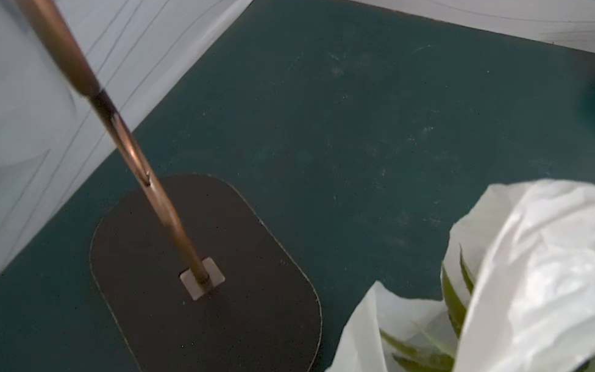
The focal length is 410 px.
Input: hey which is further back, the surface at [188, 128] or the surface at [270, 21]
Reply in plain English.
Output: Checking the surface at [188, 128] against the surface at [270, 21], the farther from the camera turns out to be the surface at [270, 21].
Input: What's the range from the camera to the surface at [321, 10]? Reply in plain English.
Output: The surface at [321, 10] is at a depth of 58.7 cm.
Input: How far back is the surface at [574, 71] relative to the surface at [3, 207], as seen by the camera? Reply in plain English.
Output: The surface at [574, 71] is farther from the camera than the surface at [3, 207] by 8.7 cm.
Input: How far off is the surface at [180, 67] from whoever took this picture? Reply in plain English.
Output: From where the picture was taken, the surface at [180, 67] is about 52.9 cm away.
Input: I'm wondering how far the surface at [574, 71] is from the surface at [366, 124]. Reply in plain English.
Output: The segment joining the surface at [366, 124] and the surface at [574, 71] has a length of 29.1 cm.
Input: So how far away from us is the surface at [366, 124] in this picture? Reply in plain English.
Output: The surface at [366, 124] lies at roughly 43.9 cm from the camera.
